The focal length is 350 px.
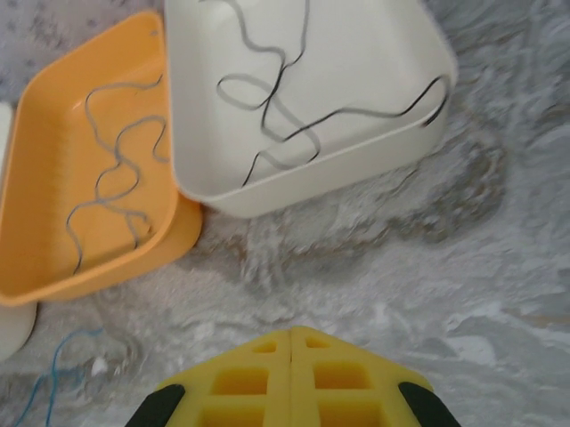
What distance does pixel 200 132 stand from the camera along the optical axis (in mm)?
393

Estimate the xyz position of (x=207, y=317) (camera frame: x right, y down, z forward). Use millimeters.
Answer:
(-78, 102, 344)

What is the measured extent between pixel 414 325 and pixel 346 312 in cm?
5.5

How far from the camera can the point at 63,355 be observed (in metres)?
0.392

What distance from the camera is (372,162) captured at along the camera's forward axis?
29.2 cm

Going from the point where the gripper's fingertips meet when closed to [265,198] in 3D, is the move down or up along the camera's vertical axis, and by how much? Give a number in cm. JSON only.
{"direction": "up", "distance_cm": 4.9}

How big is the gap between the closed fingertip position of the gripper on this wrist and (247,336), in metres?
0.245

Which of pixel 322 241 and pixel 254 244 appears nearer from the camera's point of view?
pixel 322 241

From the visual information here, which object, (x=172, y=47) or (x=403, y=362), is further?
(x=172, y=47)

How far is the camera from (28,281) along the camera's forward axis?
39.7 cm

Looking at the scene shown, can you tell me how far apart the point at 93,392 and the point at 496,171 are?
1.469 ft

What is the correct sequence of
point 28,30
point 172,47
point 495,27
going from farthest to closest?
point 28,30 > point 172,47 > point 495,27

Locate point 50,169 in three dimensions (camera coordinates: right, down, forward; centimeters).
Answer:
(-33.0, -6.2, 48.1)

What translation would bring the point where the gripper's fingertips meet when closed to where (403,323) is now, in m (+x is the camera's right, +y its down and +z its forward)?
(0.093, 0.053, 0.186)

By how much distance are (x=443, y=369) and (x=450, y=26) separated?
0.336 meters

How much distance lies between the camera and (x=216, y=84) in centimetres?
44.9

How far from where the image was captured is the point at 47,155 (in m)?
0.486

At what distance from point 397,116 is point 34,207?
452mm

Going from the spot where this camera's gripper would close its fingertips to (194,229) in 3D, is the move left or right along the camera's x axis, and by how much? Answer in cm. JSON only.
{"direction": "left", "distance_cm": 9.5}

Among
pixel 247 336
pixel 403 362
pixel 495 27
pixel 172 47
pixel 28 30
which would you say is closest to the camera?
pixel 403 362

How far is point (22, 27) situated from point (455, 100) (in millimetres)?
552

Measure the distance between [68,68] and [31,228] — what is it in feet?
0.783

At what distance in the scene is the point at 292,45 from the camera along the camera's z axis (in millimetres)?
428

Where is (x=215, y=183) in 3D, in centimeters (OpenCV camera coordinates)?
(-7.7, -3.3, 38.0)

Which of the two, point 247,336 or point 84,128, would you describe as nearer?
point 247,336

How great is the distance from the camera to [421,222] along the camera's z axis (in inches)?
11.88

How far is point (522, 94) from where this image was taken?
309mm
